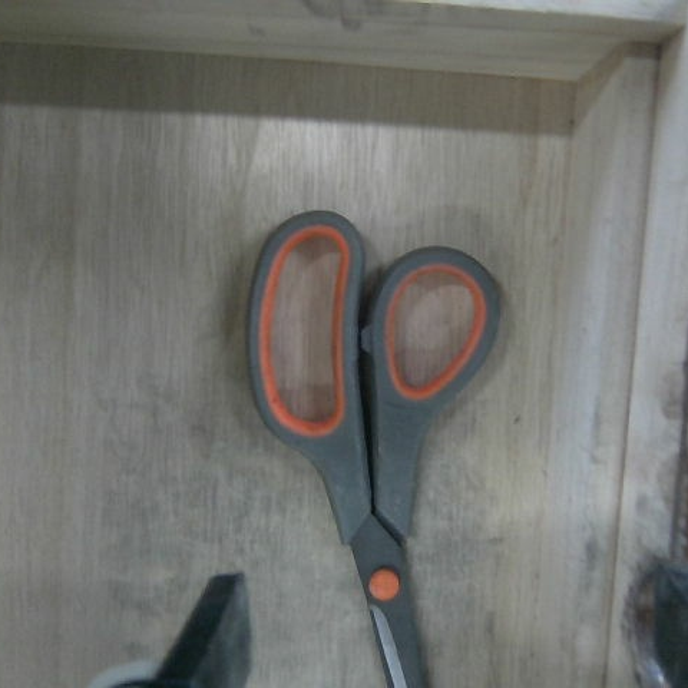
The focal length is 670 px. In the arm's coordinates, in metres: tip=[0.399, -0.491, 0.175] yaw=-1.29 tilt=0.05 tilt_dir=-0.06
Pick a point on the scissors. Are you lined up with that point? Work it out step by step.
Scissors: at (383, 407)
Where the gripper would land: (431, 509)
Offset right in the picture ≈ -0.015 m
Offset up in the picture ≈ 0.037 m
Picture right, in the arm's axes = (cos(yaw), sin(yaw)) = (cos(-1.29), sin(-1.29)) = (0.277, -0.961)
Picture up, in the arm's axes = (-sin(yaw), cos(yaw)) = (0.961, 0.277)
Move = offset right * picture right + offset up * picture up = -0.015 * (0.277, -0.961) + 0.037 * (0.961, 0.277) = (0.031, 0.025) m
Target = tip + move = (0.399, -0.491) + (0.031, 0.025) = (0.430, -0.466) m
Distance to move = sqrt(0.031^2 + 0.025^2) = 0.040 m
Lined up (within 0.02 m)? 0.040 >= 0.02, so no
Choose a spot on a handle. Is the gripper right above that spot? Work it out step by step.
Handle: at (331, 440)
Where the gripper would land: (431, 509)
Offset right in the picture ≈ -0.032 m
Offset up in the picture ≈ 0.028 m
Picture right, in the arm's axes = (cos(yaw), sin(yaw)) = (cos(-1.29), sin(-1.29)) = (0.277, -0.961)
Picture up, in the arm's axes = (-sin(yaw), cos(yaw)) = (0.961, 0.277)
Move = offset right * picture right + offset up * picture up = -0.032 * (0.277, -0.961) + 0.028 * (0.961, 0.277) = (0.018, 0.039) m
Target = tip + move = (0.399, -0.491) + (0.018, 0.039) = (0.417, -0.452) m
Distance to move = sqrt(0.018^2 + 0.039^2) = 0.043 m
Lined up (within 0.02 m)? 0.043 >= 0.02, so no
